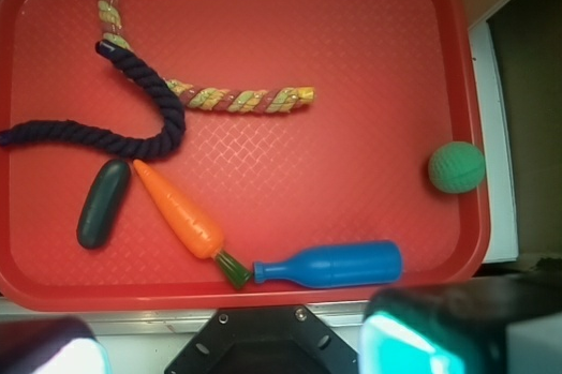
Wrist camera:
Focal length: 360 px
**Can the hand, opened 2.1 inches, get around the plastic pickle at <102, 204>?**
yes

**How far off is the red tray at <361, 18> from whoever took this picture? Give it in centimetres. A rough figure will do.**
It's 30 centimetres away.

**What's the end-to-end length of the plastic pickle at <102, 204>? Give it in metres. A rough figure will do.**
I make the plastic pickle at <102, 204> about 0.07 metres.

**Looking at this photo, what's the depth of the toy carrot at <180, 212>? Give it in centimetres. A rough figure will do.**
About 26 centimetres from the camera.

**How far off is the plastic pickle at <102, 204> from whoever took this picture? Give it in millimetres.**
That's 260 millimetres.

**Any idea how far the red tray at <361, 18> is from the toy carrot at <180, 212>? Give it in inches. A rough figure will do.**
9 inches

